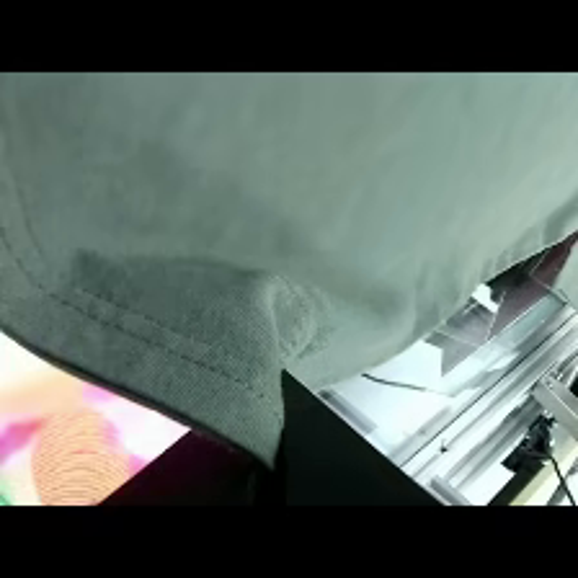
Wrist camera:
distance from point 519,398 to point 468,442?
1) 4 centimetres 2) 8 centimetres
2)
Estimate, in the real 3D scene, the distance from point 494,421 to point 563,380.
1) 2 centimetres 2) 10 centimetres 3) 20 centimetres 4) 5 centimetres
3)
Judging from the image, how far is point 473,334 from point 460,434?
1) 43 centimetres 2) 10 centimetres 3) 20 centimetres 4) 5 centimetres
2)
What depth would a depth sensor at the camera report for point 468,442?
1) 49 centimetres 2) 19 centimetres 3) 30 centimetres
1)
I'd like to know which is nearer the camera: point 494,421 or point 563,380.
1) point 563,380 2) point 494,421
2)
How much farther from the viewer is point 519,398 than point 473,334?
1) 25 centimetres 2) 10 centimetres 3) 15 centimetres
2)
